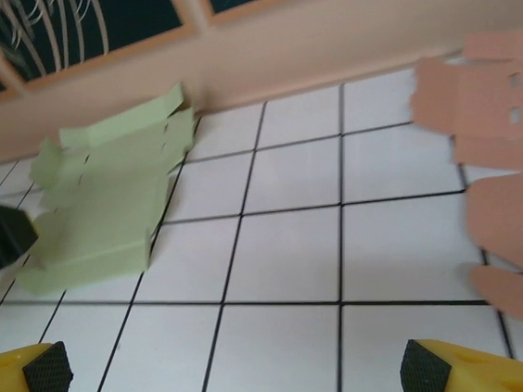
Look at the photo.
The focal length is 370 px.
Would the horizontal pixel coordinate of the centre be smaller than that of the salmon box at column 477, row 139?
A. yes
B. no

A

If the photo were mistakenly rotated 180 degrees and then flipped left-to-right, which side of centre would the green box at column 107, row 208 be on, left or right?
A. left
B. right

A

